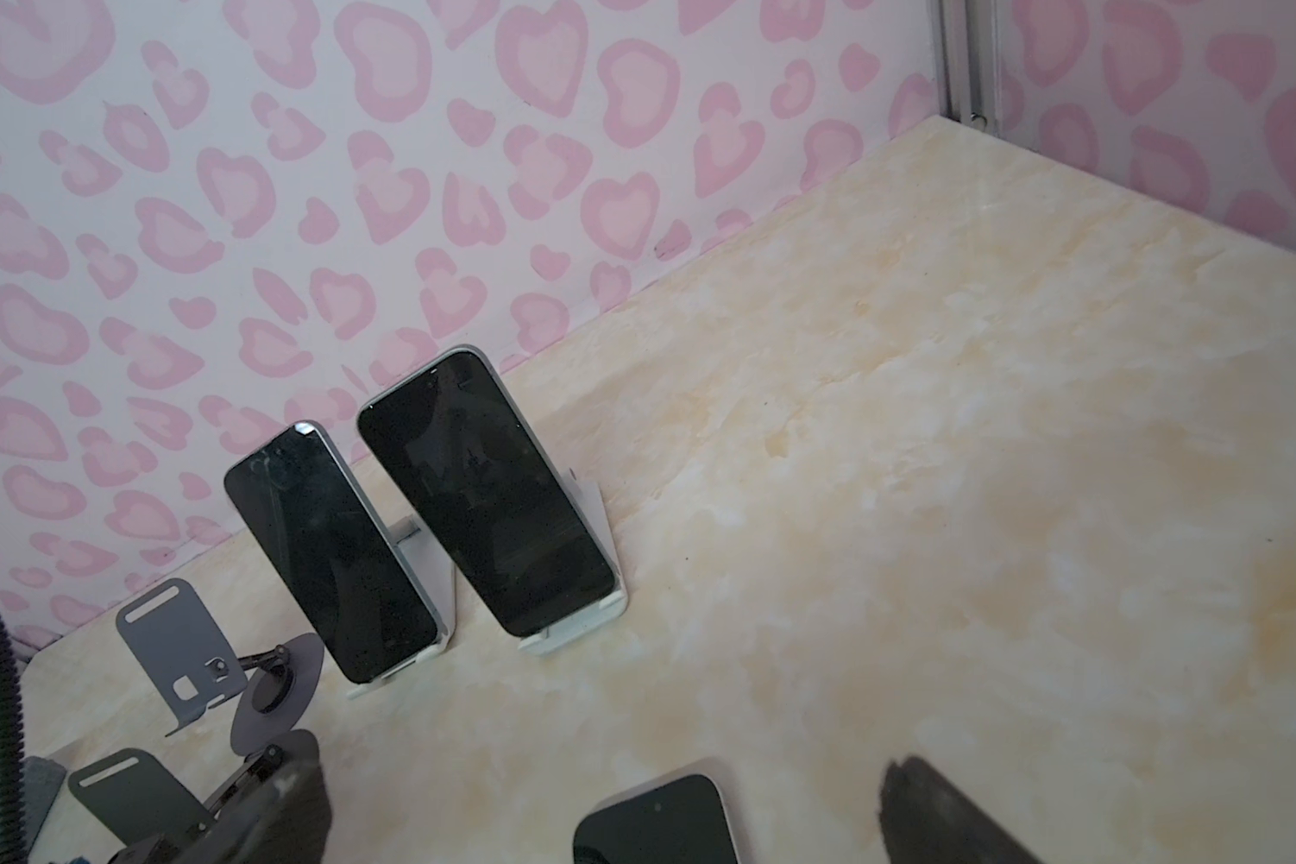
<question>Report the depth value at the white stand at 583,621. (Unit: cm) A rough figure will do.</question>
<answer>32cm.</answer>
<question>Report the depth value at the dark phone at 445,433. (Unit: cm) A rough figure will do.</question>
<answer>28cm.</answer>
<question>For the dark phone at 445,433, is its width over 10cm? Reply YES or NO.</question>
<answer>NO.</answer>
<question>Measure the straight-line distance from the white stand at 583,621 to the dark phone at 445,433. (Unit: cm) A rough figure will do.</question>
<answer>12cm.</answer>
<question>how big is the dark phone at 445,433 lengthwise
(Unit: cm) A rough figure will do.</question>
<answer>14cm.</answer>
